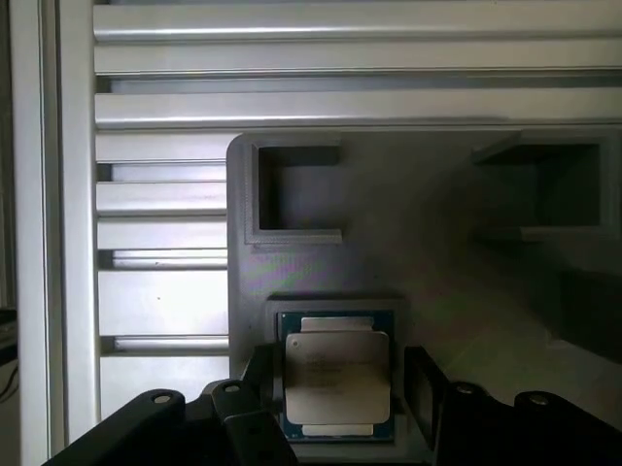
- Tell me how far into the scene the spot at (361, 430) sits, measured from the camera.
- 15.3 centimeters
- What's the depth of the cpu at (336, 379) in this frame?
- 15.1 centimeters
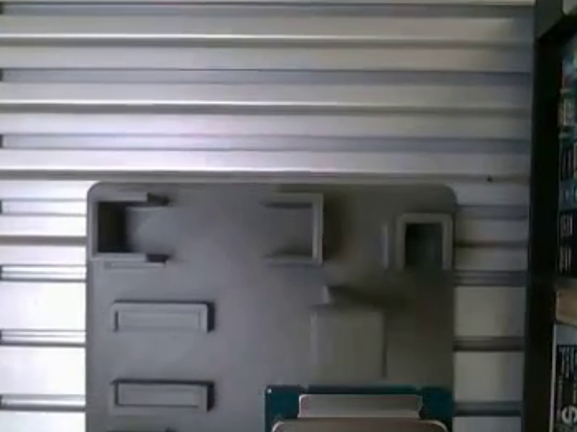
- Tell me how far into the scene the spot at (423, 370) sits, measured from the camera.
- 37.2 centimeters
- What's the depth of the spot at (96, 298) in this frame?
- 38.1 centimeters
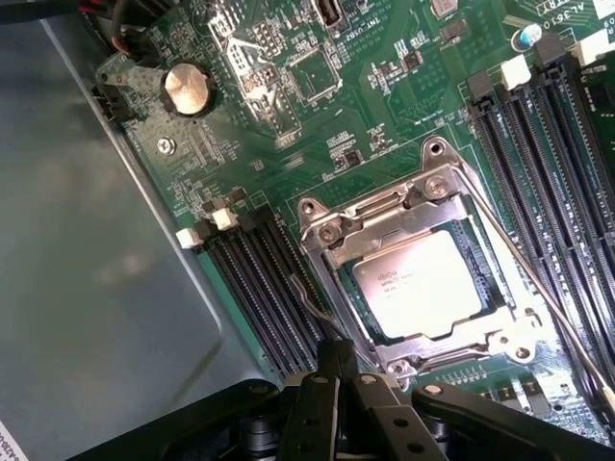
- Tell me how far into the scene the round coin battery at (187, 89) sits, measured from the camera.
- 15.5 centimeters
- What's the depth of the cpu at (418, 283) in this frame?
- 15.3 centimeters
